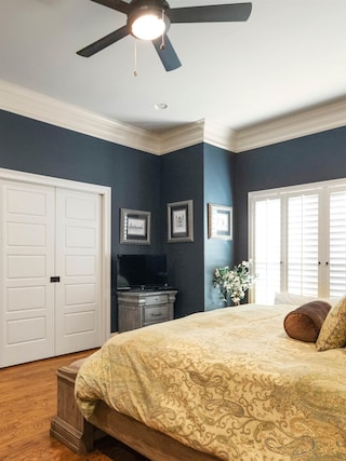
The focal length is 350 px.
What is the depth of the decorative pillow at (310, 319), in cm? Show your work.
Endpoints: (319, 300), (301, 341)
Actual span ≈ 23.8 cm
Span in pixels = √((319 - 301)² + (341 - 300)²) = 45 px
Depth = focal length · actual span / span in pixels = 350 · 23.8 / 45 = 185.1 cm
